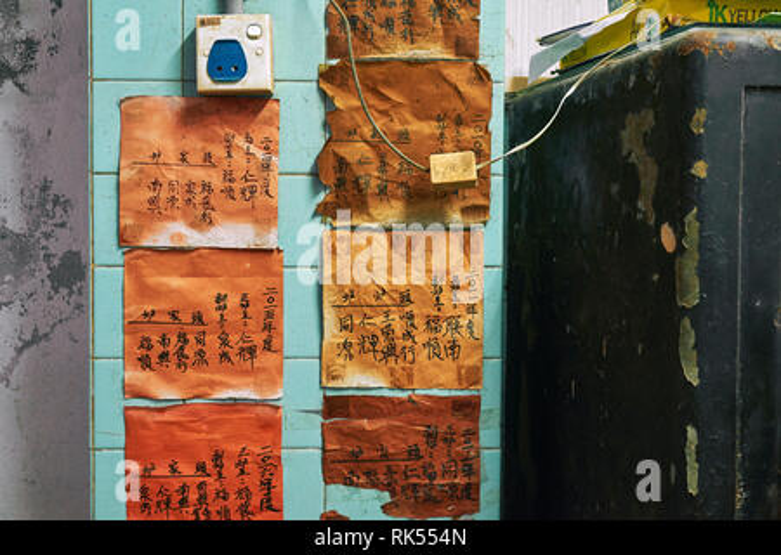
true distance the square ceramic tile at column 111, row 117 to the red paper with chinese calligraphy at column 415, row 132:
34.1 cm
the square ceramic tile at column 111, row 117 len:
11.2 cm
